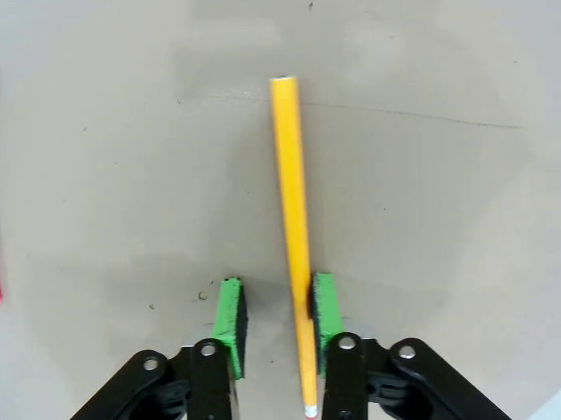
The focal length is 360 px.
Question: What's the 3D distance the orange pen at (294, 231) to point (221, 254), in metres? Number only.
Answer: 0.031

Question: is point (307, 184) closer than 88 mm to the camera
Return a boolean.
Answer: false

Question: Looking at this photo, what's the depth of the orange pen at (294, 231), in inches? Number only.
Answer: 5.2

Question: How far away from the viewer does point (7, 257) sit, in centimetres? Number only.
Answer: 14.3

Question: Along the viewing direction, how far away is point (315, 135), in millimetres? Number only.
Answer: 119

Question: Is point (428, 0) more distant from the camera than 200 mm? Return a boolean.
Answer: false

